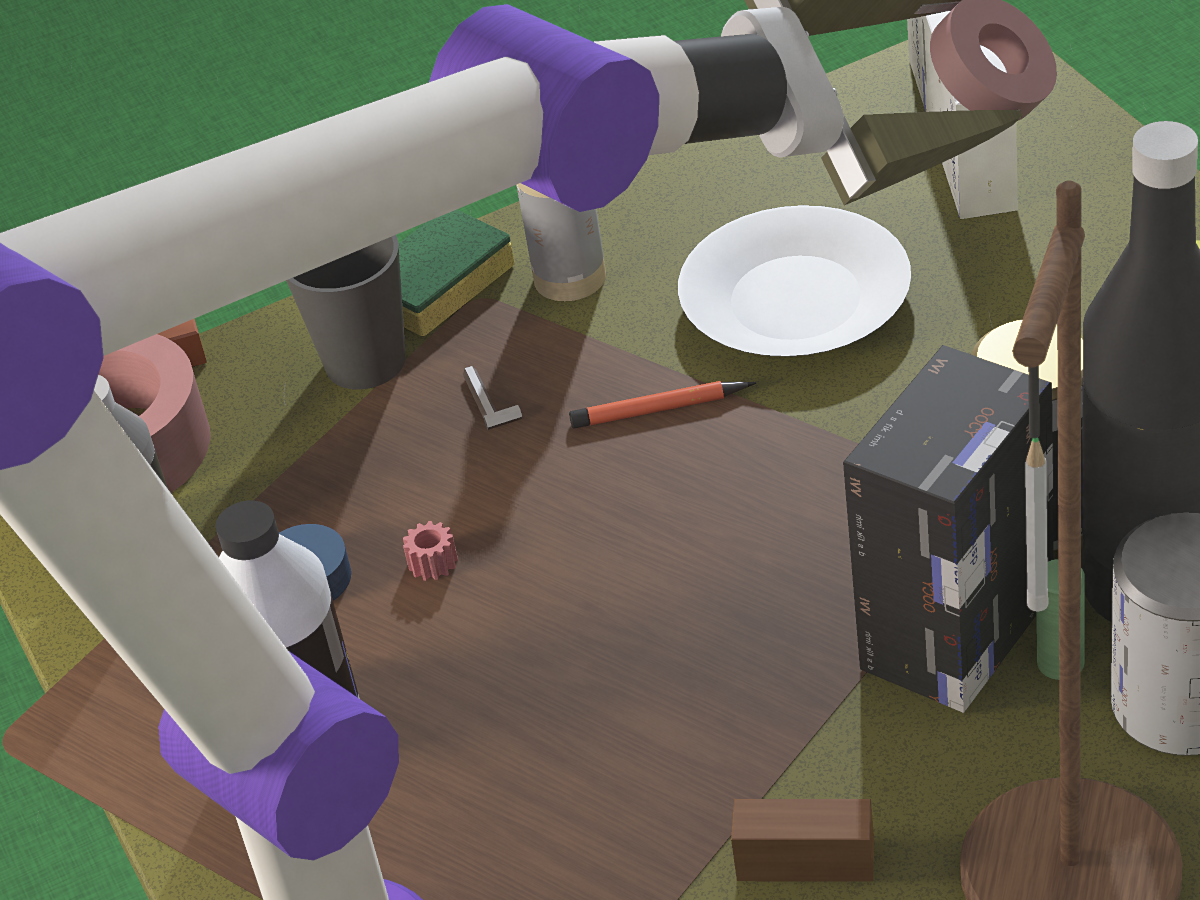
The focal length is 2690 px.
Depth of pixel column 719, row 143 from the viewer, in metres? about 1.81 m
please estimate depth for the plate at column 794, row 280
(in metres) about 1.69 m
Checking: how far is pixel column 1162, row 558 from my camera right now, in metres? about 1.33 m
Please compute the straight-line distance between the plate at column 794, row 280 and the box at column 945, row 526. (in metres) about 0.39 m
Which is more close to camera, the pen at column 654, row 403 or the box at column 945, row 526? the box
Straight-line distance, the block at column 803, row 840 to the pen at column 654, row 403, in metres? about 0.36 m
Estimate how far from the lens the block at column 803, row 840 is. (in metres) about 1.33 m
Along the viewing direction, how far away is pixel column 1185, row 771, in metres? about 1.37 m
